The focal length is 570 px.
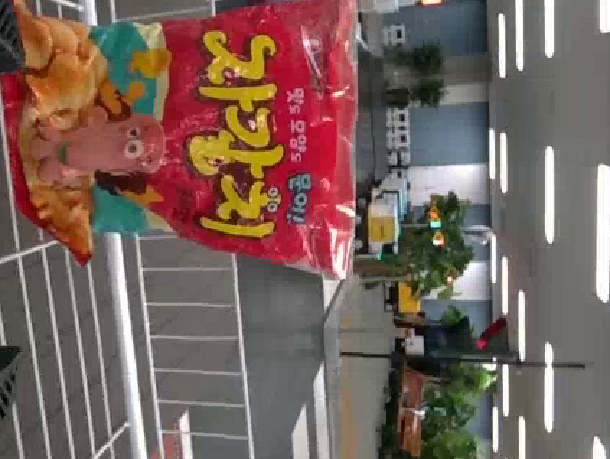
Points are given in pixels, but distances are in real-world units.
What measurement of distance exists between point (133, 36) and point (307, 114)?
0.377 feet

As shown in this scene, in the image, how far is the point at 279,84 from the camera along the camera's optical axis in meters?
0.328

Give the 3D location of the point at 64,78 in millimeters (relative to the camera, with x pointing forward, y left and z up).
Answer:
(315, 141, 88)

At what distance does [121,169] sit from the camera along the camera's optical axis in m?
0.303

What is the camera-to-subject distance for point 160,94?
0.312 meters

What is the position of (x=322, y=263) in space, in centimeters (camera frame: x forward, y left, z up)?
(36.2, -1.0, -2.1)

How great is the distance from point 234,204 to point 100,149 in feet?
0.264

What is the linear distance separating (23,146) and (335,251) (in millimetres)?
198

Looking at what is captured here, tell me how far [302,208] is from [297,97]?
0.215ft

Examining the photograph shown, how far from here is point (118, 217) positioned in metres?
0.350

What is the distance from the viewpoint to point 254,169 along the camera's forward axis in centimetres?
32.0

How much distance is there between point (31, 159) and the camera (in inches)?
12.14

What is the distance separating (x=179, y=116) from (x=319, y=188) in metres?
0.093

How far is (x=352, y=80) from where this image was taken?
0.357 m

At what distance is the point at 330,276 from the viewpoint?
1.222 ft

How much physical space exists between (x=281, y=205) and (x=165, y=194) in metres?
0.068

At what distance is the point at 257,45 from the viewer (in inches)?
12.87

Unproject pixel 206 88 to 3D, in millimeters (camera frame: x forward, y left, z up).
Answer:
(313, 55, 79)
